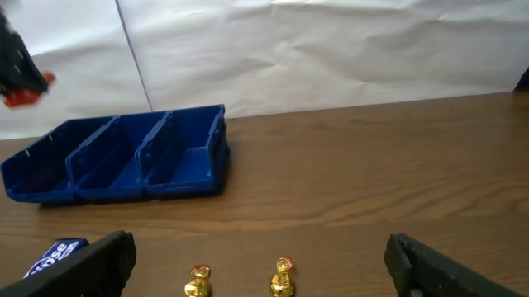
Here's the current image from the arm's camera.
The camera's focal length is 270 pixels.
Prompt: If a card slides sideways across the lens and the blue rectangular mint pack at (67, 246) is still visible after the gold candy at (199, 272) is hidden, which side did the card come from, left or right? Return JSON.
Response: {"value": "right"}

Prompt: If the blue rectangular mint pack at (67, 246) slid into the gold candy at (199, 272), which way would the gold candy at (199, 272) get knocked from the camera's view, left or right? Return JSON.
Response: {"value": "right"}

